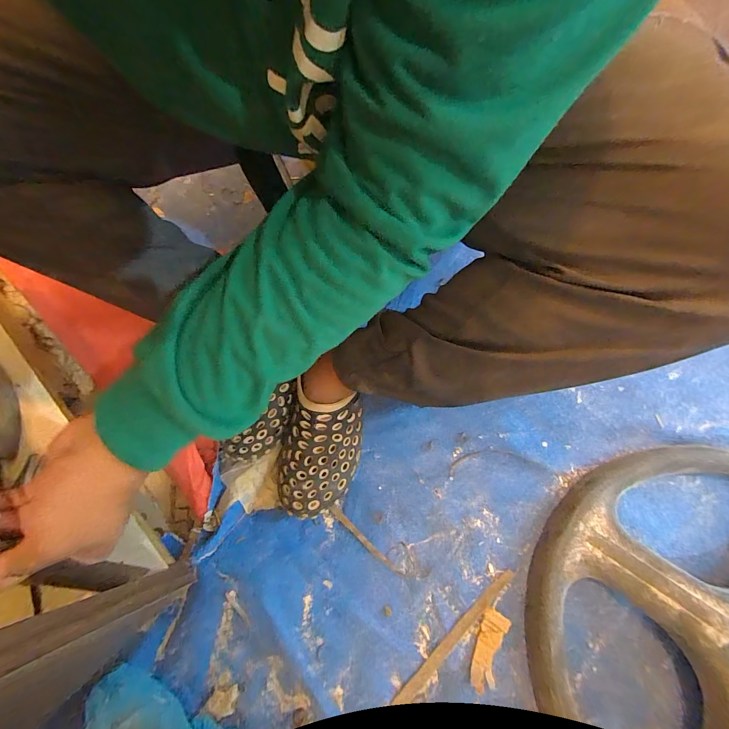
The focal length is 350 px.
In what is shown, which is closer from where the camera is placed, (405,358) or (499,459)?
(405,358)

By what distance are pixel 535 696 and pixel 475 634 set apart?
0.281 ft

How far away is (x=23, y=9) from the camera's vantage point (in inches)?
11.24

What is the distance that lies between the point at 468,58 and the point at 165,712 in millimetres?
624

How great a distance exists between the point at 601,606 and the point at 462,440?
0.835ft

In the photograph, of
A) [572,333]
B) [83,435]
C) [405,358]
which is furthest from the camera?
[405,358]

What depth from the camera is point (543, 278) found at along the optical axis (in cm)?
25.1

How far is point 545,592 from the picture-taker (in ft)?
1.381

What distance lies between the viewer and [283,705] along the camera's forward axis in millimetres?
408

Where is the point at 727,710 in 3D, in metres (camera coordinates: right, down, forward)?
(0.354, 0.337, 0.339)

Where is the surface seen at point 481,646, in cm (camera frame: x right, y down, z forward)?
(13.9, 33.6, 41.6)

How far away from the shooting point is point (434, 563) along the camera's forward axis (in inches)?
17.83

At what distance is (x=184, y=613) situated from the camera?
16.98 inches

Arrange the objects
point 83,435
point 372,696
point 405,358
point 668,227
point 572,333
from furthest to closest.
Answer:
point 372,696 → point 405,358 → point 572,333 → point 83,435 → point 668,227

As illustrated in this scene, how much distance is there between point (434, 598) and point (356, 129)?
19.68 inches

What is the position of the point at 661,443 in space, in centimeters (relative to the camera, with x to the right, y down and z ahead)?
(41.4, 11.0, 48.5)

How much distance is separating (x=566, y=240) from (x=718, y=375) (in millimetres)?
505

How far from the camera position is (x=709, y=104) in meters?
0.191

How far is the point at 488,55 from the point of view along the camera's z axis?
0.134 metres

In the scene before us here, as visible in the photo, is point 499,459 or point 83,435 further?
point 499,459

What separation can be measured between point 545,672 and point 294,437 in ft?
1.294

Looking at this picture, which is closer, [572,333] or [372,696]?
[572,333]

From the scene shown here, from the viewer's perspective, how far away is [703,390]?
0.514 m
